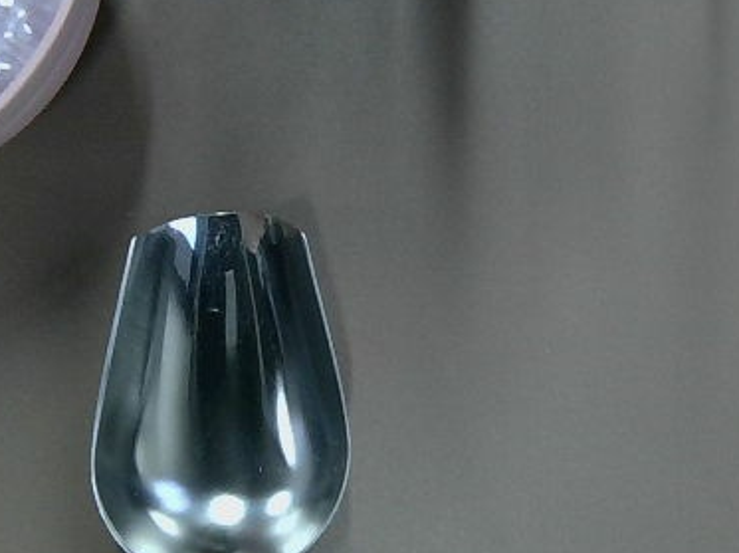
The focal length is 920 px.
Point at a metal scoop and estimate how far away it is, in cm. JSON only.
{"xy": [218, 441], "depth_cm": 36.3}
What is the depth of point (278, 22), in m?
0.393
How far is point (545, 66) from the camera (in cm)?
39.4
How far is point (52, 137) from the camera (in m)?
0.391
